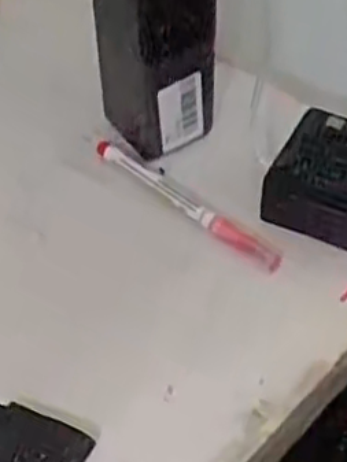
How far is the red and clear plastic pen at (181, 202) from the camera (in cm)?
49.2
